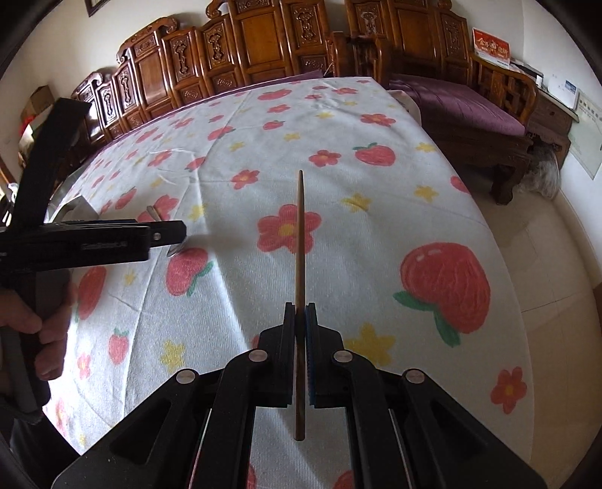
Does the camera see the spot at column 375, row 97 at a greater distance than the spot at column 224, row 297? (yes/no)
yes
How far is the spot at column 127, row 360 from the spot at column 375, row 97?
0.545 metres
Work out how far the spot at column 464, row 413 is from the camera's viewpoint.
0.043 metres
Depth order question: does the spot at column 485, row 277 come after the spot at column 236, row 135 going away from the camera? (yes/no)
no
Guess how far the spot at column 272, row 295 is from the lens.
0.165 metres
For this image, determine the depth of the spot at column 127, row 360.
0.146 metres
